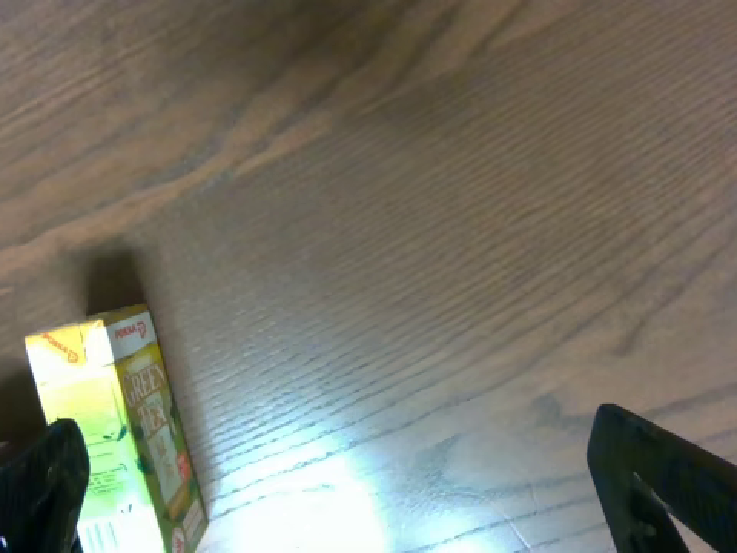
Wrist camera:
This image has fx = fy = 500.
right or left: gripper position relative to the juice carton near (97, 363) in the photo?
right
Should the gripper translate right or left in the image frame to decrease separation from the barcode near (102, 527)?
left
In which vertical direction within the image would the gripper move away from the barcode near (102, 527)?
up
Moving the juice carton near (97, 363) toward the barcode near (102, 527): up or down, as seen in the picture?
down
